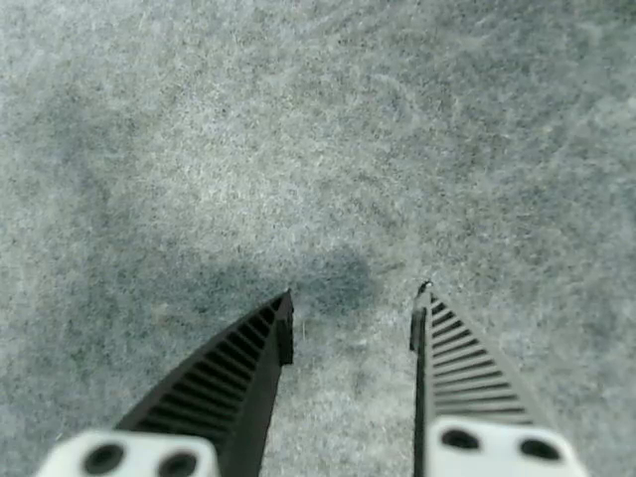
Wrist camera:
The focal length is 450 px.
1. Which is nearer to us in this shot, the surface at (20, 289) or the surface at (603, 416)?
surface at (603, 416)
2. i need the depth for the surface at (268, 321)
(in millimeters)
124
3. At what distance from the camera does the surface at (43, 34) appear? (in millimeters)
180
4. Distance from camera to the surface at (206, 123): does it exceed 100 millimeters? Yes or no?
yes
